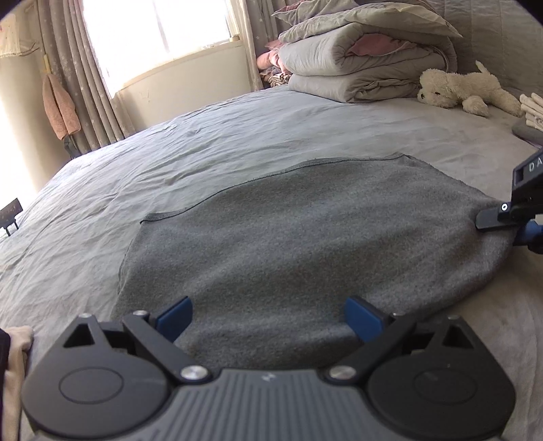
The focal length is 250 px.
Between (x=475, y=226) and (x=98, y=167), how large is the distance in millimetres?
1136

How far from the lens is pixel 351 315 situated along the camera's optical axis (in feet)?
0.43

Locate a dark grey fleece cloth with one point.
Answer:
(305, 244)

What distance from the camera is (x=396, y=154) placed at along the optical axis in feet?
1.03

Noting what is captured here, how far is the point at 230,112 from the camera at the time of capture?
876mm

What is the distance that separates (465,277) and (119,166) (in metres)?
0.85

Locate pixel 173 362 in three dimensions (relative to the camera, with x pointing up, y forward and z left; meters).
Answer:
(-0.036, 0.064, 0.027)

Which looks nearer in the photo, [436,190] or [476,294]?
[476,294]

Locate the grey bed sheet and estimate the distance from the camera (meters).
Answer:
(170, 153), 0.593 meters

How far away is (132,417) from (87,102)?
8.911 feet

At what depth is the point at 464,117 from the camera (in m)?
0.39

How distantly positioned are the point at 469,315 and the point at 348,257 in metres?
0.10

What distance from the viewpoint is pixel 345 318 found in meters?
0.14

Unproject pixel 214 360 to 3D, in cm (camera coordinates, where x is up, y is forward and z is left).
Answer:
(-7.1, 13.5, 3.2)

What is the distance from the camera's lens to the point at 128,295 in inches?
7.22

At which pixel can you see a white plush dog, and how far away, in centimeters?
(458,88), 41.0 centimeters

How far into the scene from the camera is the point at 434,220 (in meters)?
0.18

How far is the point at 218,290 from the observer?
0.588 ft

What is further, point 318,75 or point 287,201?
point 318,75

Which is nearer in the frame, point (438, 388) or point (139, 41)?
point (438, 388)
